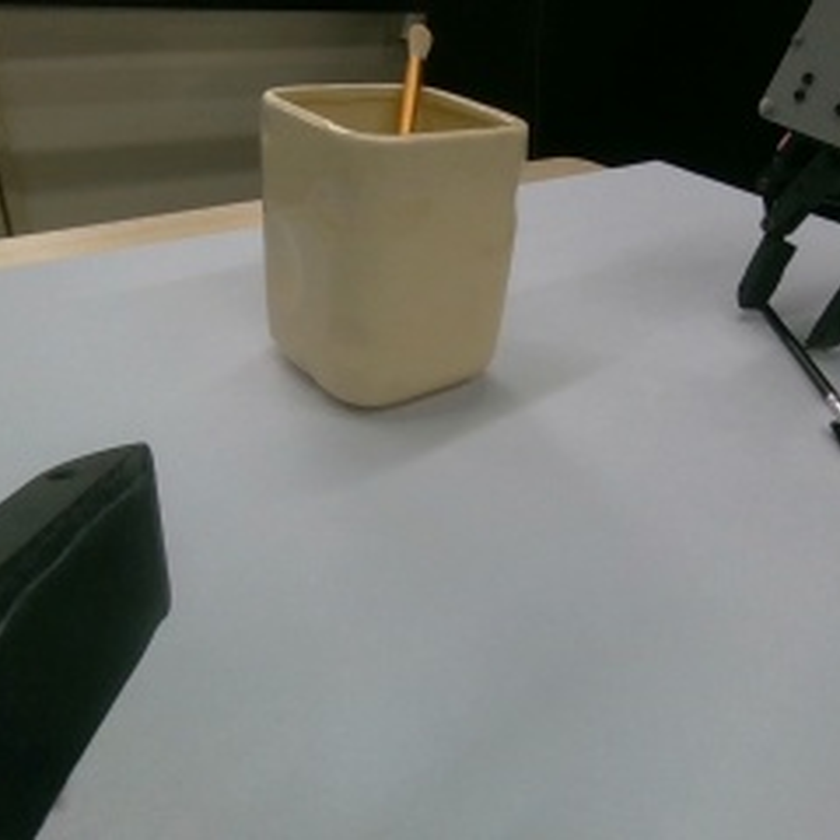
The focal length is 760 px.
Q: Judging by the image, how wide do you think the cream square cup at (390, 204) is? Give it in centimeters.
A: 9.7 centimeters
